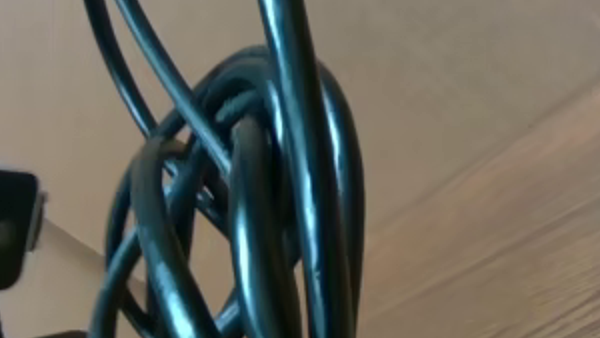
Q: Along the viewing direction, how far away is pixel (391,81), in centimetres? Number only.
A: 70.5
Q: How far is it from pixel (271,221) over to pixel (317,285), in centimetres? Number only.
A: 1.0
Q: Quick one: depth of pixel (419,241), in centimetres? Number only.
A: 73.3
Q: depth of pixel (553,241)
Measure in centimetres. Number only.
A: 53.7
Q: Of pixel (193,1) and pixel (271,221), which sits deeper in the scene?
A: pixel (193,1)
